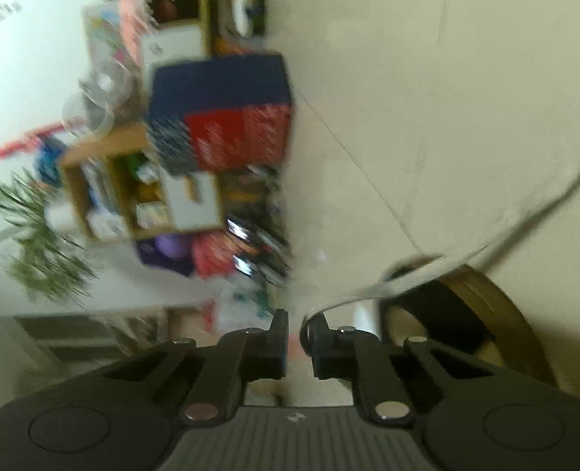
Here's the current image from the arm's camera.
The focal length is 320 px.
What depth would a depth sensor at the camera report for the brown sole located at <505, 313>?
It's about 12.4 cm away.
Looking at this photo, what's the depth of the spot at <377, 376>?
Roughly 6.9 cm.
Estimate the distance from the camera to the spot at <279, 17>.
It's 63.9 cm away.
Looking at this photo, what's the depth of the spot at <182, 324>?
It's roughly 196.8 cm from the lens.
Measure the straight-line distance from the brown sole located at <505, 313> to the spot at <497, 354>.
Just about 2.3 cm.
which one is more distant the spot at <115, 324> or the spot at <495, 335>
It's the spot at <115, 324>.
